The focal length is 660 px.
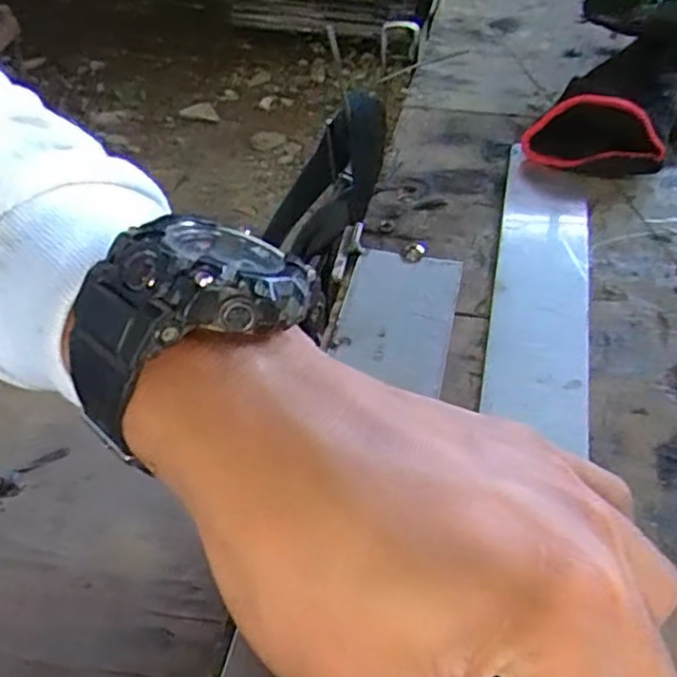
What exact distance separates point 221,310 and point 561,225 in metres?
0.23

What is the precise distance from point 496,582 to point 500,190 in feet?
0.86

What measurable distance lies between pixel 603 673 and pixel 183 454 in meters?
0.09

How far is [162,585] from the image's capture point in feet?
3.25

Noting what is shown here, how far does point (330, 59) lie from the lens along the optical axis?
234.2 centimetres

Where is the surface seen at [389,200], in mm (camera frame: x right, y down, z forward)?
(27, -70, 344)

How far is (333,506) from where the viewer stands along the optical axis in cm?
12.9

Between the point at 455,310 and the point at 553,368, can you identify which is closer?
the point at 553,368

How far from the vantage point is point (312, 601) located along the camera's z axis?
13.0 centimetres

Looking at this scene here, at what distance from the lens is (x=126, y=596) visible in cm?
98.4

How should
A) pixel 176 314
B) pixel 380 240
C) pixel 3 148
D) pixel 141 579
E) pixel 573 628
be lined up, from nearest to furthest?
pixel 573 628 → pixel 176 314 → pixel 3 148 → pixel 380 240 → pixel 141 579

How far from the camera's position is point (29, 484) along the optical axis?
1100 mm

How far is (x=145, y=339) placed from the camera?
141 mm

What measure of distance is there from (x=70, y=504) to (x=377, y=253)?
0.94m

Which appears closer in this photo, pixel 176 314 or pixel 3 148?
pixel 176 314

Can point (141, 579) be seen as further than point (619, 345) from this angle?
Yes

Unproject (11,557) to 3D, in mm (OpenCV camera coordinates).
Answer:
(-508, 343, 1034)

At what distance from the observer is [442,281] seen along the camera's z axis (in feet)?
0.98

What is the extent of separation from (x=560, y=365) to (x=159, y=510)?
0.92m

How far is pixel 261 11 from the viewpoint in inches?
97.44

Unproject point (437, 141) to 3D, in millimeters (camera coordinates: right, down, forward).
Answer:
(57, -113, 386)

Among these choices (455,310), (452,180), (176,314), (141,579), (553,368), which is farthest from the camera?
(141,579)

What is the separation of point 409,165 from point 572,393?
0.567ft
